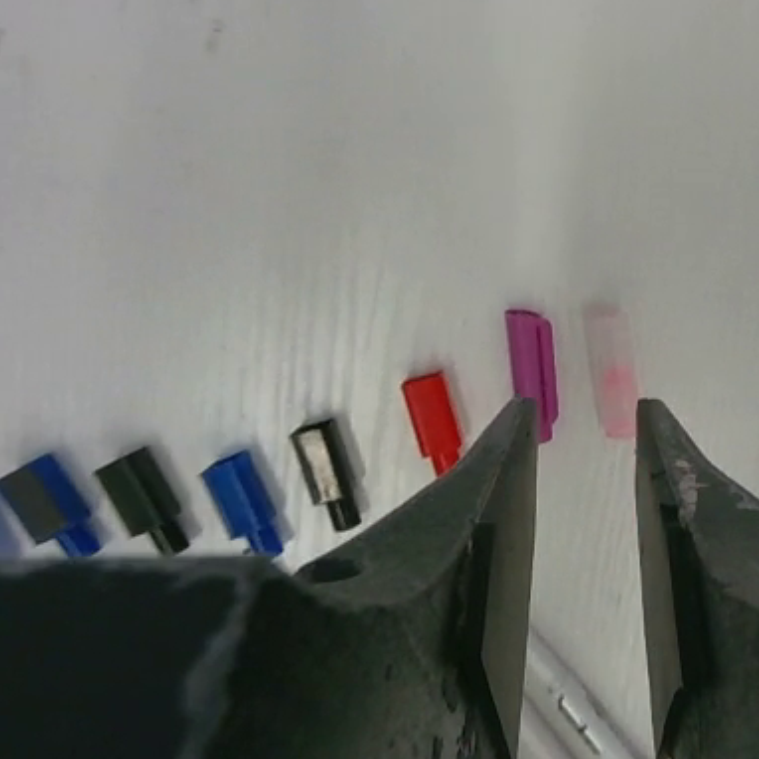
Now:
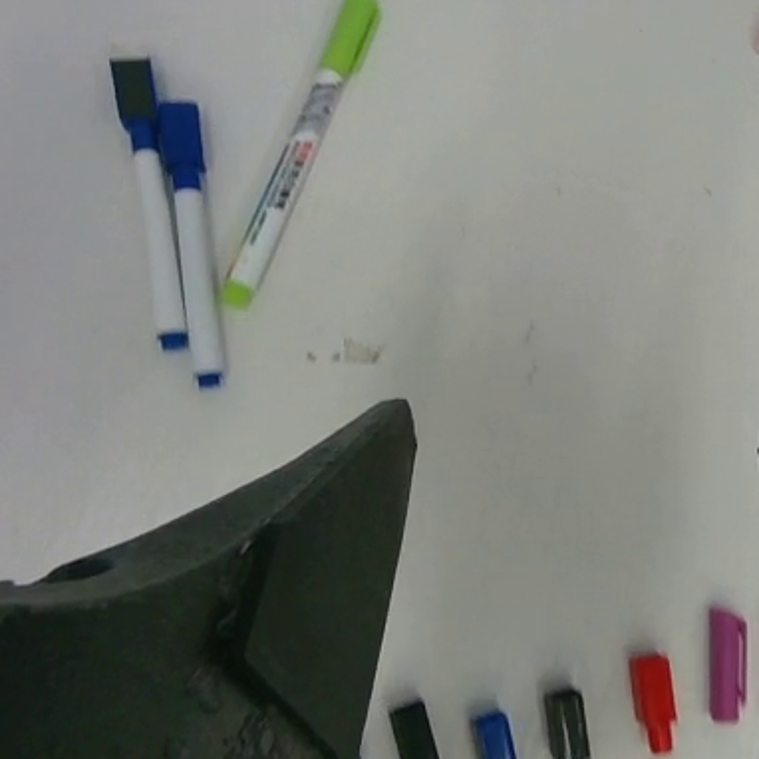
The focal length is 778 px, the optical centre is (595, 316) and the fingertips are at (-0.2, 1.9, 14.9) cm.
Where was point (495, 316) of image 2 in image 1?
out of view
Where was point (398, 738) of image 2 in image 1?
[110, 488]
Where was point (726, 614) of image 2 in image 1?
[517, 315]
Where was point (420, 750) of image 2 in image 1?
[133, 499]
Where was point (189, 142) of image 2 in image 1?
out of view
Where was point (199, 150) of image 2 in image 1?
out of view
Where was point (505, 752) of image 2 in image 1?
[238, 493]
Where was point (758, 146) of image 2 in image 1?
out of view
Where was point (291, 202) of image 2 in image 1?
out of view
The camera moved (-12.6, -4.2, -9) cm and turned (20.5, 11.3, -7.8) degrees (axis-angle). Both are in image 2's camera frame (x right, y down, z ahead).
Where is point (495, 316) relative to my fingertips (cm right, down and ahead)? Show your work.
In image 1: out of view, so can't triangulate
Depth ≈ 31.0 cm
Right of the camera = (x − centre x) × depth / focal length = (495 − 595) × 31.0 / 778 = -4.0 cm
Down from the camera = (y − centre y) × depth / focal length = (316 − 316) × 31.0 / 778 = 0.0 cm
From the fingertips = (right, down, depth) − fingertips = (-4.0, 0.0, 31.0) − (-0.2, 1.9, 14.9) = (-3.8, -1.9, 16.1) cm
If I closed now, would that point be between the fingertips? no
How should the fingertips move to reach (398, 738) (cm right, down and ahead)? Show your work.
In image 1: (110, 488)
Lens distortion: small
Without the rotation = (110, 488) rotated by (-20.5, -11.3, 7.8) degrees = (-298, 777)
Shift in x = -298 − 398 = -696 px
Pixels from centre = -298 − 595 = -893 px
Depth = (focal length × move right − pixels from centre × move ahead) / shift = (778 × (-12.6) − (-893) × (-9)) / (-696) = (-9802.8 − 8037) / (-696) = -17839.8 / (-696) = 25.6 cm
Right of the camera ≈ -6.6 cm
Down from the camera ≈ 14.0 cm
From the fingertips = (right, down, depth) − fingertips = (-6.6, 14.0, 25.6) − (-0.2, 1.9, 14.9) = (-6.4, 12.1, 10.7) cm
If I closed now, would that point be between the fingertips? no
